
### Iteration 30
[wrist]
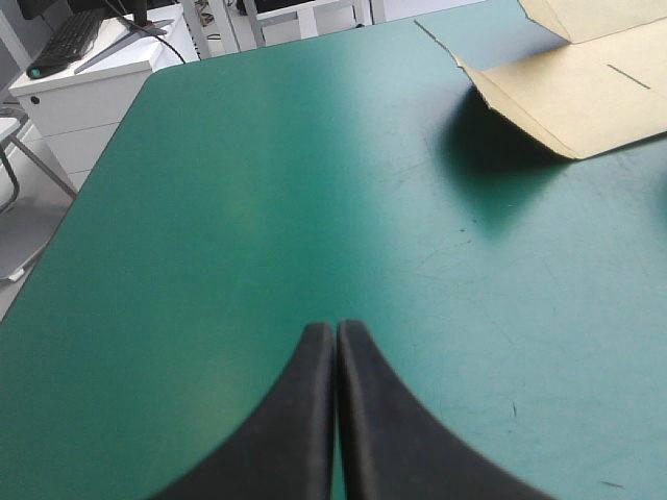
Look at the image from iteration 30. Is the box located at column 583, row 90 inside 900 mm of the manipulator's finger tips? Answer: yes

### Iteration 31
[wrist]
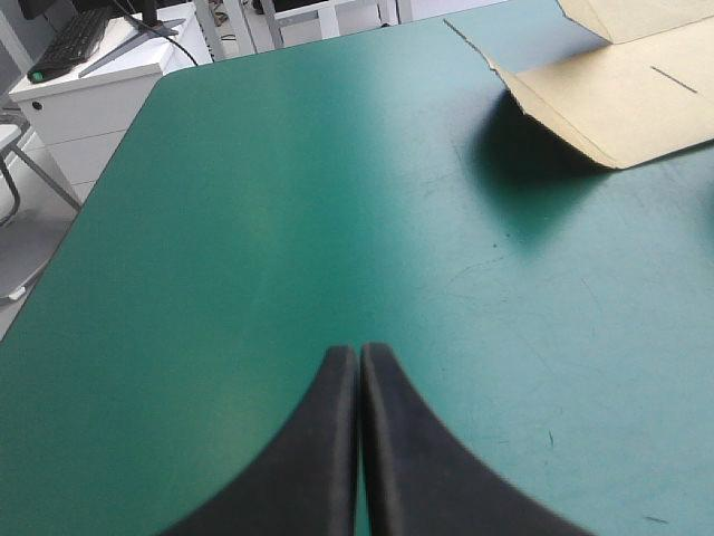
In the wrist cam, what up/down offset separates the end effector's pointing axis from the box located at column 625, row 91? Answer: Go 24 mm up.
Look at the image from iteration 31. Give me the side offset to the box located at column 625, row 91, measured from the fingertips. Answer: Best guess: 231 mm right.
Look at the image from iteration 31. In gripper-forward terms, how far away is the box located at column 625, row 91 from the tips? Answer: Roughly 381 mm ahead of the tips.
